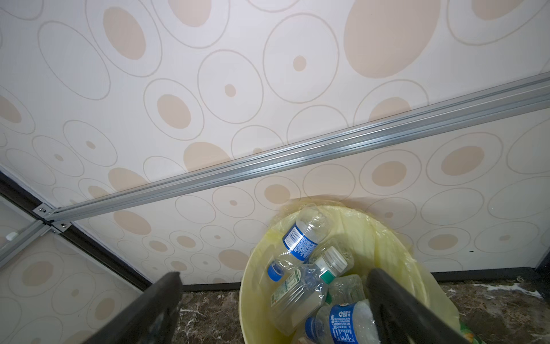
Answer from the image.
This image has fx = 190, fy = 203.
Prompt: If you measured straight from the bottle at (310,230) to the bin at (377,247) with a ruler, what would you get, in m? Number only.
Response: 0.122

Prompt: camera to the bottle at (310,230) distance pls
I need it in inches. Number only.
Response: 14.1

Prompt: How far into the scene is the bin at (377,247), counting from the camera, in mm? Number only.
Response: 347

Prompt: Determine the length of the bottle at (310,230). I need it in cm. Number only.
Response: 15.6

